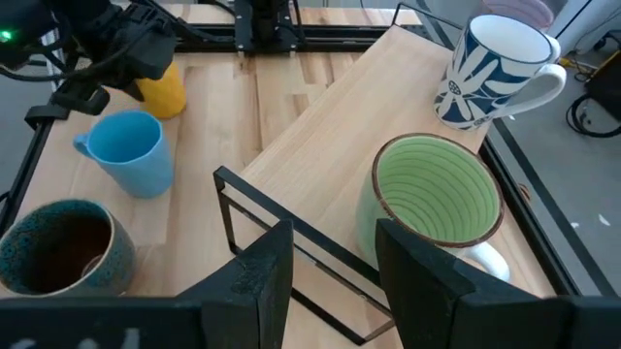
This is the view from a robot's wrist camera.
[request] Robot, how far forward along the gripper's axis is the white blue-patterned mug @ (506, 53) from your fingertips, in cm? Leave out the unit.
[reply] 23.1
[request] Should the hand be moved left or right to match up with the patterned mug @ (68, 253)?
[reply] left
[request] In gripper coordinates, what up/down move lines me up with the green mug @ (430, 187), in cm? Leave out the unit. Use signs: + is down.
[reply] 4.2
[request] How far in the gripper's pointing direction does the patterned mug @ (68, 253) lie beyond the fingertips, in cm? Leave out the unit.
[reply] 21.1
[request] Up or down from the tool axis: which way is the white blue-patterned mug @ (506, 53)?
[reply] up
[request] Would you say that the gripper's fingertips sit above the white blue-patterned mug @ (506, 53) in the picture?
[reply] no
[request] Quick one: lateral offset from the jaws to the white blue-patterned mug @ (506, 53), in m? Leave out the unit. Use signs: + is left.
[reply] -0.183
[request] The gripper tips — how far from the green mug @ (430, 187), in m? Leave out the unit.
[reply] 0.170
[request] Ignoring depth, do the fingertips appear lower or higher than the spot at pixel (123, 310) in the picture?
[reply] higher
